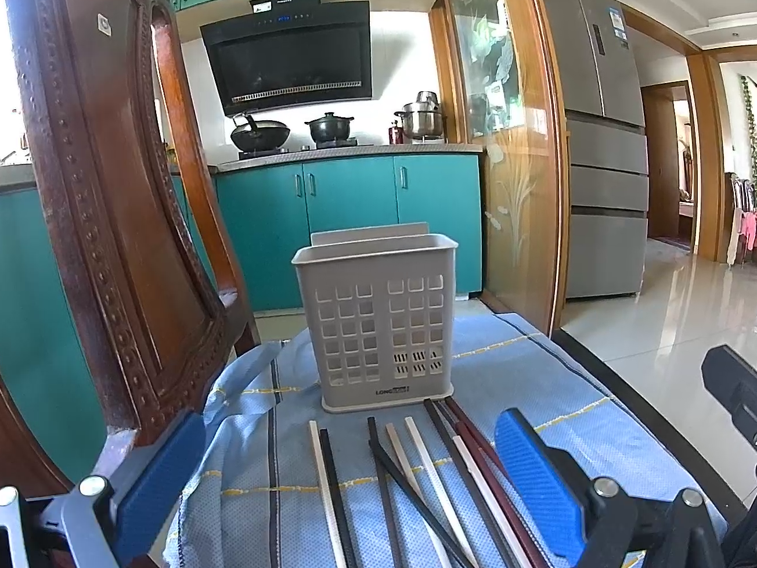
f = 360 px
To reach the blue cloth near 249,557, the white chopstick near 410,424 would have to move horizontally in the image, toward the left.
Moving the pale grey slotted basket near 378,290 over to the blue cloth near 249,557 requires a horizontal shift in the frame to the left.
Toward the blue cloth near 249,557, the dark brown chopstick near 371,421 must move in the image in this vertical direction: down.
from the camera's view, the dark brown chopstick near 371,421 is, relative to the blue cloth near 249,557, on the right.
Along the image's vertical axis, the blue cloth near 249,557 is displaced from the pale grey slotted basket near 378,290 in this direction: down.
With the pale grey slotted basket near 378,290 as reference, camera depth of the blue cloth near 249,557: closer.
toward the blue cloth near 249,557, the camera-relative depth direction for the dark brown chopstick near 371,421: closer
